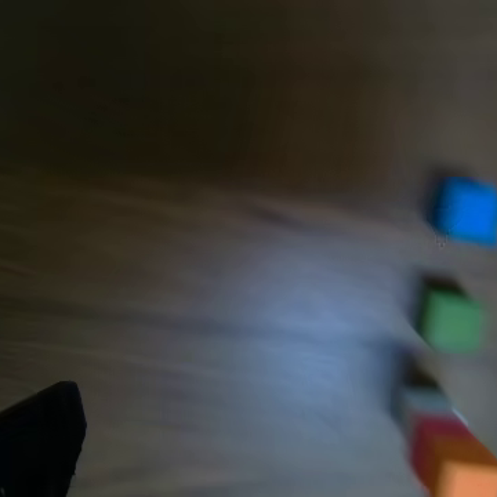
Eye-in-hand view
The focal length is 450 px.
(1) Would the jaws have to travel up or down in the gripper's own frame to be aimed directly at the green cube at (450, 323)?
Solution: It's down.
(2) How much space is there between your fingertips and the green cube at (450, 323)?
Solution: Something like 155 millimetres.
